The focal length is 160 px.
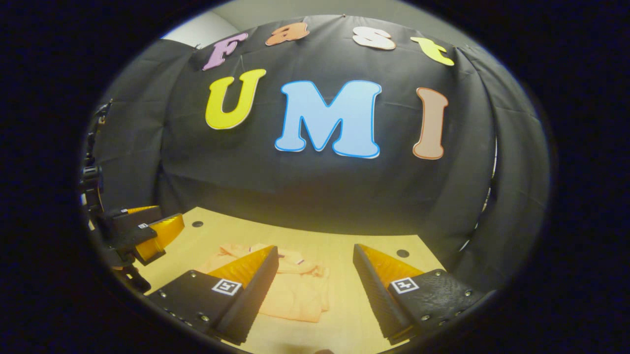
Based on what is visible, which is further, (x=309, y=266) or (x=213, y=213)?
(x=213, y=213)

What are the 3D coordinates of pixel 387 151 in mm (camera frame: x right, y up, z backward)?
(237, 113, -473)

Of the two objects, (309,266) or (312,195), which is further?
(312,195)

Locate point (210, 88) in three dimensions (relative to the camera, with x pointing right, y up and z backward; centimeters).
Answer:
(-51.0, 51.3, -49.5)

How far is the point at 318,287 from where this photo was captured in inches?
12.72

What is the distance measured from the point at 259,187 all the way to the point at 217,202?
0.255 m

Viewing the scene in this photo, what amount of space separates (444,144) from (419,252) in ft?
1.603

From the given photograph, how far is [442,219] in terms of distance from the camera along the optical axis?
1.639ft

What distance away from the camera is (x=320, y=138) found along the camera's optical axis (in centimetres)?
49.2

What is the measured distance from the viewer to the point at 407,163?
18.89 inches

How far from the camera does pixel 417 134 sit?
43.4cm

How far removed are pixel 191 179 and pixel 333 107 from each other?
0.740 meters

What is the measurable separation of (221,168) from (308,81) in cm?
51.9

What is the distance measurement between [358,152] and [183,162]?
81.6 cm

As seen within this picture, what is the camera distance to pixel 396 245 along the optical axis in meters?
0.531

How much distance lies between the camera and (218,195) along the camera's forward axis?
607 mm

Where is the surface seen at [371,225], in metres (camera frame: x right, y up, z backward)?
(0.228, -0.204, -0.589)

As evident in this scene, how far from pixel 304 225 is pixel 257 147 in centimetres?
39.1

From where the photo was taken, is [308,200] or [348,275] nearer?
[348,275]

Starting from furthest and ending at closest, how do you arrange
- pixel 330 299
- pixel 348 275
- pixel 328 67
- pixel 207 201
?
1. pixel 207 201
2. pixel 328 67
3. pixel 348 275
4. pixel 330 299

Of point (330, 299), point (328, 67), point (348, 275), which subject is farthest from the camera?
point (328, 67)

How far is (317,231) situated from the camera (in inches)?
24.41

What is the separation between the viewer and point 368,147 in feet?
1.548
